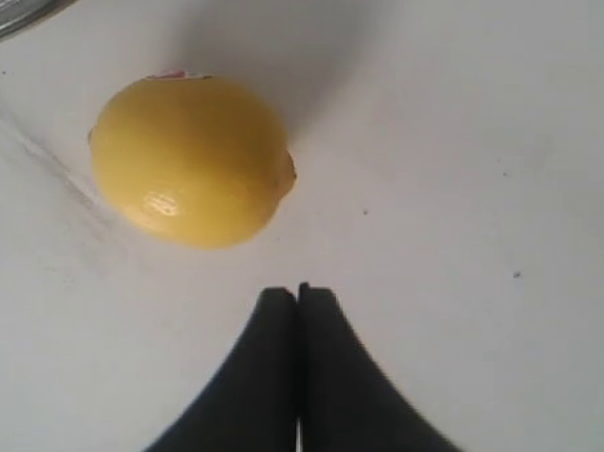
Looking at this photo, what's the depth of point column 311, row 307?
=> 108 mm
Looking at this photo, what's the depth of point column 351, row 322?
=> 261 mm
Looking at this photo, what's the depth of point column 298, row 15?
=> 243 mm
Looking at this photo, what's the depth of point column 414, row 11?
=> 247 mm
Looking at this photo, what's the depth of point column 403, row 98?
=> 251 mm
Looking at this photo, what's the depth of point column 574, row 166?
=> 260 mm
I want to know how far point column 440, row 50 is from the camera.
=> 250 mm
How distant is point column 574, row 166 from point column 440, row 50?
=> 70 mm
